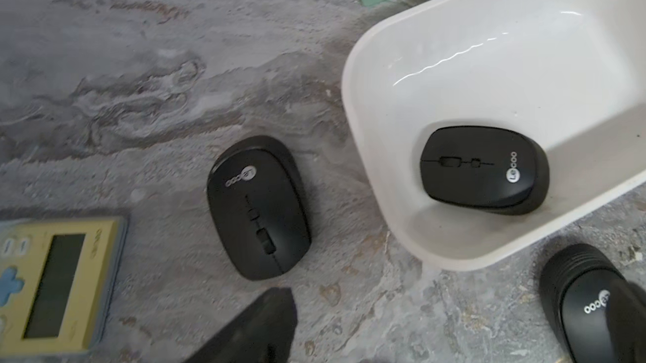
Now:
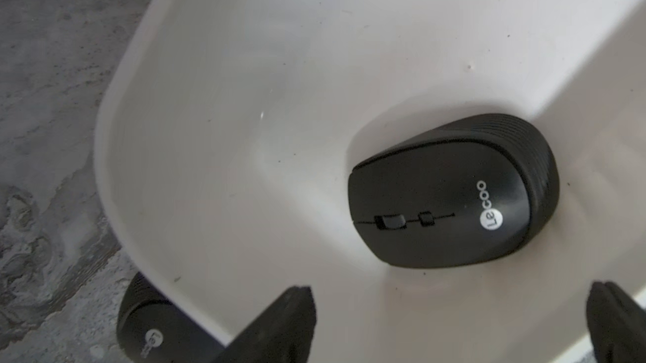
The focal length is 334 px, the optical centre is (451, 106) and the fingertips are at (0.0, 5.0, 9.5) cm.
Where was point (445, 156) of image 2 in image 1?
[499, 134]
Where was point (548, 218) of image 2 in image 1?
[541, 200]
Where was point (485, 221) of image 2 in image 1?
[509, 175]
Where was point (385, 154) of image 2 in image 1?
[462, 126]
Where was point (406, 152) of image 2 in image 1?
[475, 128]
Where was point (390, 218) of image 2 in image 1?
[452, 158]
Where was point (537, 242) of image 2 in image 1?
[526, 217]
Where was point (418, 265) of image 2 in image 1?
[450, 201]
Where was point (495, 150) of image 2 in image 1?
[526, 142]
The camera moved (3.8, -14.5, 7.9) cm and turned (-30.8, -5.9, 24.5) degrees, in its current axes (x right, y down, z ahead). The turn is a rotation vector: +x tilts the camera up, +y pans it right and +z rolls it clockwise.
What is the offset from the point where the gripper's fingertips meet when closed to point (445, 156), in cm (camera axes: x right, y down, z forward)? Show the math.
Match in image 1: (499, 134)
Lens distortion: small
Without the rotation = (499, 134) rotated by (30.8, 5.9, -24.5) degrees = (509, -88)
Parallax in y = -88 - 156 = -244 px
Pixels from centre = -88 - 106 = -194 px
Depth = (focal length * move down - pixels from centre * move ahead) / parallax = (334 * (-14.5) - (-194) * 7.9) / (-244) = (-4843 - (-1532.6)) / (-244) = -3310.4 / (-244) = 13.6 cm
Right of the camera = (x - centre x) * depth / focal length = (445 - 451) * 13.6 / 334 = -0.2 cm
Down from the camera = (y - centre y) * depth / focal length = (156 - 106) * 13.6 / 334 = 2.0 cm
Offset = (right, down, depth) - fingertips = (-0.2, 2.0, 13.6) - (0.0, 5.0, 9.5) = (-0.2, -3.0, 4.1) cm
Would closing now pinch that exact spot? no
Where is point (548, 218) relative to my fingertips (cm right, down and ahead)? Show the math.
Match in image 1: (541, 200)
Lens distortion: small
Without the rotation = (541, 200) rotated by (30.8, 5.9, -24.5) degrees = (575, -36)
Parallax in y = -36 - 218 = -254 px
Pixels from centre = -36 - 106 = -142 px
Depth = (focal length * move down - pixels from centre * move ahead) / parallax = (334 * (-14.5) - (-142) * 7.9) / (-254) = (-4843 - (-1121.8)) / (-254) = -3721.2 / (-254) = 14.7 cm
Right of the camera: about 4.3 cm
Down from the camera: about 4.6 cm
Offset = (right, down, depth) - fingertips = (4.3, 4.6, 14.7) - (0.0, 5.0, 9.5) = (4.3, -0.4, 5.2) cm
Would closing now pinch that exact spot? no
